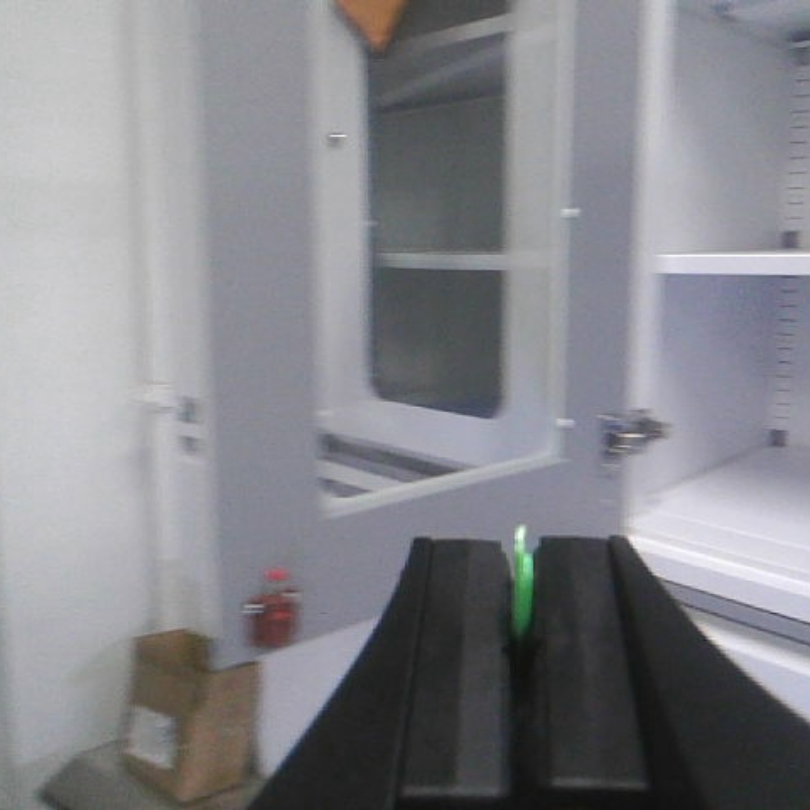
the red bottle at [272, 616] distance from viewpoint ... 55.1 centimetres
